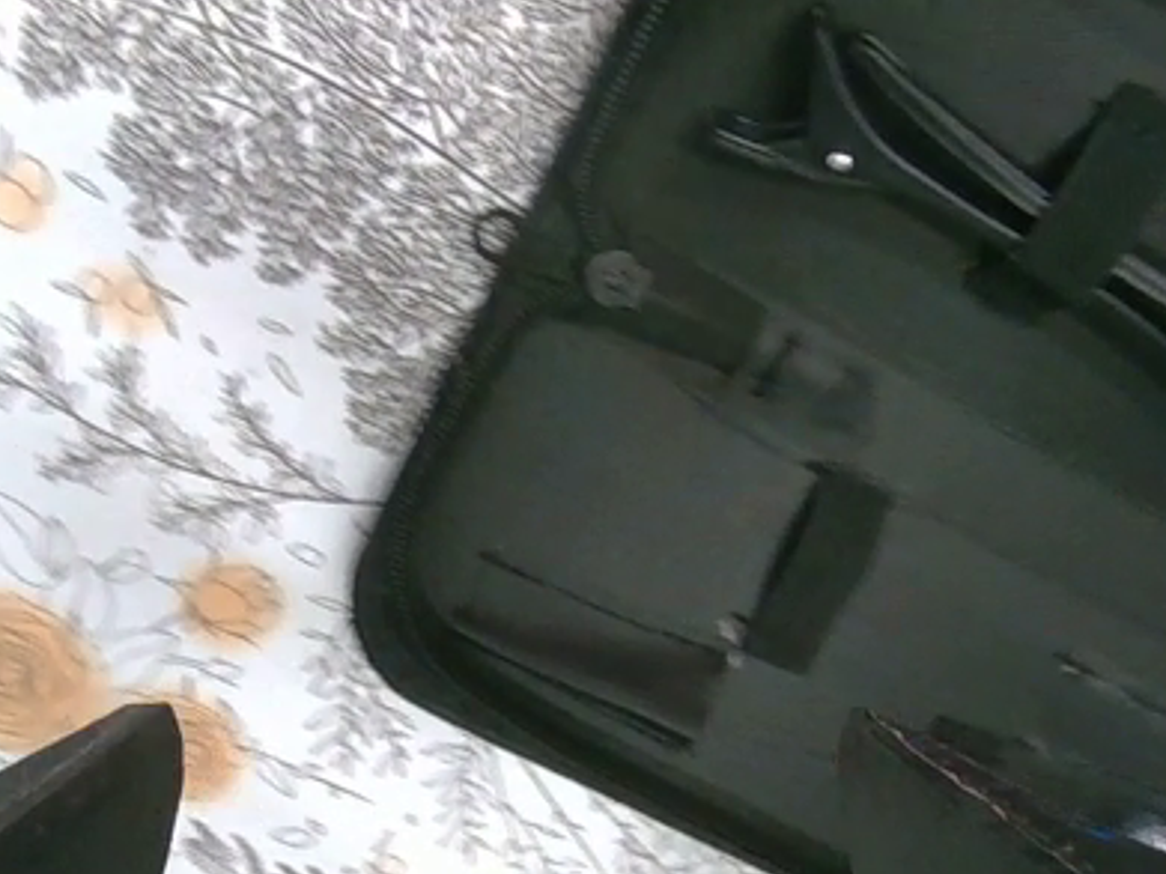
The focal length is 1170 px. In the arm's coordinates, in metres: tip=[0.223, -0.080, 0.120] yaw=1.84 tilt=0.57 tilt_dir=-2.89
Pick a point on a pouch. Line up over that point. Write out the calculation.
Pouch: at (633, 499)
Going straight down, the gripper lands at: (512, 533)
Offset right in the image ~ 0.026 m
Offset up in the image ~ 0.007 m
Image right, in the arm's axes = (cos(yaw), sin(yaw)) = (cos(1.84), sin(1.84)) = (-0.266, 0.964)
Image up, in the arm's axes = (-sin(yaw), cos(yaw)) = (-0.964, -0.266)
Move = offset right * image right + offset up * image up = 0.026 * (-0.266, 0.964) + 0.007 * (-0.964, -0.266) = (-0.014, 0.023) m
Target = tip + move = (0.223, -0.080) + (-0.014, 0.023) = (0.209, -0.057) m
Length of the move = sqrt((-0.014)**2 + 0.023**2) = 0.027 m
Lined up before the move (within 0.02 m)? 0.027 >= 0.02, so no
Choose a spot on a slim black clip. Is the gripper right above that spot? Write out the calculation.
Slim black clip: at (1051, 213)
Going straight down, the gripper lands at: (512, 533)
Offset right in the image ~ 0.102 m
Offset up in the image ~ 0.065 m
Image right, in the arm's axes = (cos(yaw), sin(yaw)) = (cos(1.84), sin(1.84)) = (-0.266, 0.964)
Image up, in the arm's axes = (-sin(yaw), cos(yaw)) = (-0.964, -0.266)
Move = offset right * image right + offset up * image up = 0.102 * (-0.266, 0.964) + 0.065 * (-0.964, -0.266) = (-0.090, 0.081) m
Target = tip + move = (0.223, -0.080) + (-0.090, 0.081) = (0.133, 0.001) m
Length of the move = sqrt((-0.090)**2 + 0.081**2) = 0.121 m
Lined up (within 0.02 m)? 0.121 >= 0.02, so no
